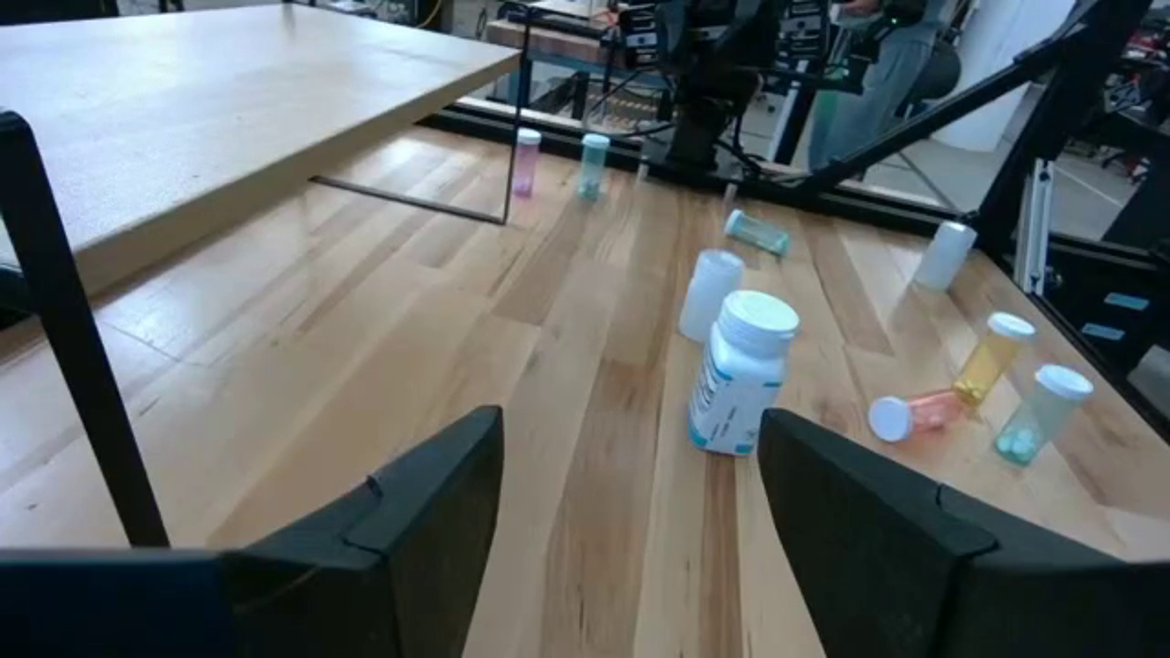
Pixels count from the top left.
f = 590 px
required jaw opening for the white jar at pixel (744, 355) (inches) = 1.6
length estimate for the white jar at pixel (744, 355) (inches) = 3.5
